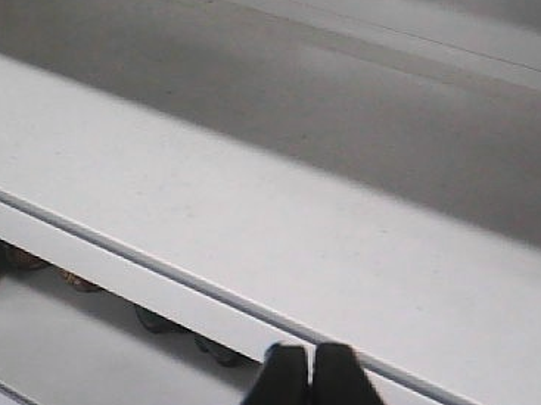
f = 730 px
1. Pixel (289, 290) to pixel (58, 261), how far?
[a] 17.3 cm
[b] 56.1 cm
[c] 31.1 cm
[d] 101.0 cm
a
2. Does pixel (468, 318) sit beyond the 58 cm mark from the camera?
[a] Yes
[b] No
b
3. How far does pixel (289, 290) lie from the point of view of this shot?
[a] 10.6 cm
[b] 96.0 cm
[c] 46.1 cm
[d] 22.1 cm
c
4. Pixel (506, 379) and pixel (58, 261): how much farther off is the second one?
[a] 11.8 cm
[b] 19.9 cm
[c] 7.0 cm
a
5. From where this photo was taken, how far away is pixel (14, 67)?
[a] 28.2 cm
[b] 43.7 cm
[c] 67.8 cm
c
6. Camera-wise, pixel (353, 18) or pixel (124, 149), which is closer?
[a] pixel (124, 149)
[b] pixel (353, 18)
a
